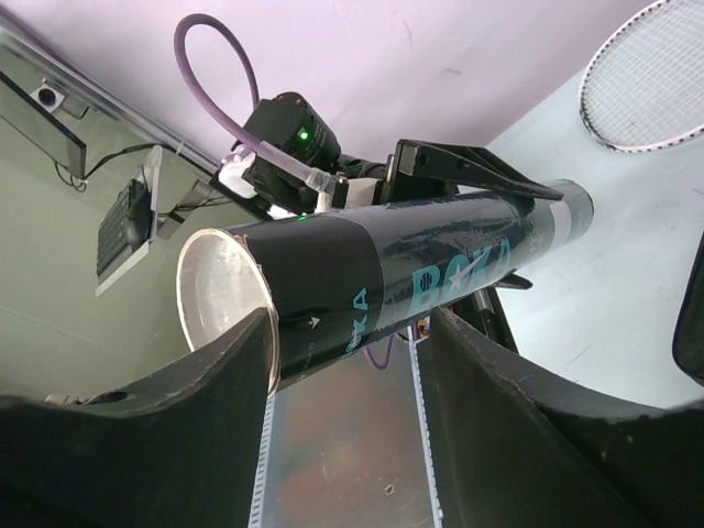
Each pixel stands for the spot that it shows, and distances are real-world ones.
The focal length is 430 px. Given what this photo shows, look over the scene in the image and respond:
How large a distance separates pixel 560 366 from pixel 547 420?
0.434m

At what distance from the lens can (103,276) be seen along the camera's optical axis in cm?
89.6

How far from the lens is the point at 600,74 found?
60.3 cm

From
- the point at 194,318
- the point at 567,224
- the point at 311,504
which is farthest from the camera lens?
the point at 311,504

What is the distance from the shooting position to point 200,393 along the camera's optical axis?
0.255 feet

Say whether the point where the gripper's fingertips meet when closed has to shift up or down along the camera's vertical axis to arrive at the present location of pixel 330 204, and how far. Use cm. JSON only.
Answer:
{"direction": "up", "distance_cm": 5.5}

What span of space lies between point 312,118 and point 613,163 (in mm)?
399

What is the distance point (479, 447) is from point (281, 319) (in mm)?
71

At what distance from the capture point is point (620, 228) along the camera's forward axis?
1.535 feet

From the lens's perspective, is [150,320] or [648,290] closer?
[648,290]

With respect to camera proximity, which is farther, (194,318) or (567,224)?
(567,224)

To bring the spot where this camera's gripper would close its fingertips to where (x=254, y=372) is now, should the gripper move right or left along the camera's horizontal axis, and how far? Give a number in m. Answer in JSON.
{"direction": "left", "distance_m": 0.026}

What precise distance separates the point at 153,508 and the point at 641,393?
424 mm

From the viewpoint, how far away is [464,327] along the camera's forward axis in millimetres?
117

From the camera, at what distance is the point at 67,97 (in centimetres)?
70.1

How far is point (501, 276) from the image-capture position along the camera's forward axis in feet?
0.834

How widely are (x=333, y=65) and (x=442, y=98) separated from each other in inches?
7.64

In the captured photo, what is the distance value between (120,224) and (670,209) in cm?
83.1

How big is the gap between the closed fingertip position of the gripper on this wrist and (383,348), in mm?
526

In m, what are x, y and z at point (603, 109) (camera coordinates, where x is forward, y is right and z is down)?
(0.569, 0.330, -0.210)

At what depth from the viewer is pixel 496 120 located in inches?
30.27

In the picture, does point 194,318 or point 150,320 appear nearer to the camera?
point 194,318

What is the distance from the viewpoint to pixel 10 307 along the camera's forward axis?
3.835ft

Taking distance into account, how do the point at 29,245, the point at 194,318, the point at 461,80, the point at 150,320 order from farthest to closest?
the point at 150,320 → the point at 29,245 → the point at 461,80 → the point at 194,318

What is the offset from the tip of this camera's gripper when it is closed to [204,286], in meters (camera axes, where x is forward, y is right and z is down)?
(0.021, -0.059, -0.009)

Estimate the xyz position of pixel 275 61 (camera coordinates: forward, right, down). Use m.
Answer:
(0.690, -0.131, -0.332)

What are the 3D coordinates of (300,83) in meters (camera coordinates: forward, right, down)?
(0.716, -0.094, -0.307)
